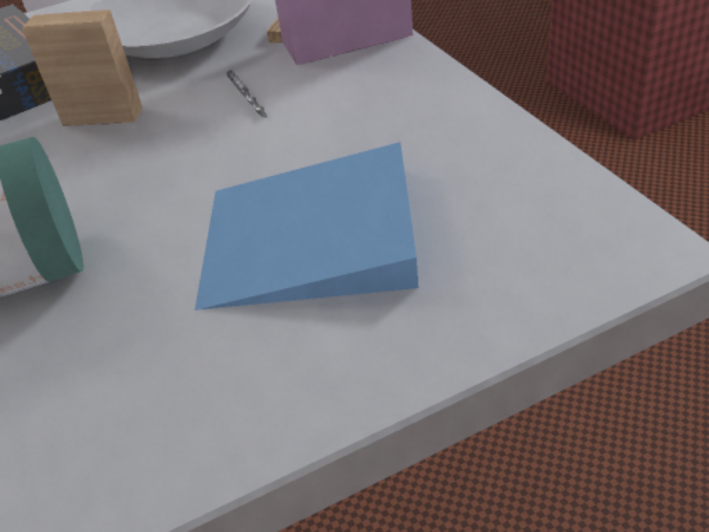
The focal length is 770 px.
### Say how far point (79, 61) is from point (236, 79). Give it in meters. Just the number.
0.094

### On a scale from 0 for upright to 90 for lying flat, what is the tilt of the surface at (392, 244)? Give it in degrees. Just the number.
80

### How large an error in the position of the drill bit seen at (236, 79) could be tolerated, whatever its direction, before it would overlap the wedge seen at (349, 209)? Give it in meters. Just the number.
0.068

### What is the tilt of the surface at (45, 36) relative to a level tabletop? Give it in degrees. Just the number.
90

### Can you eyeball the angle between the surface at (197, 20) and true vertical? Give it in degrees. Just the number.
89

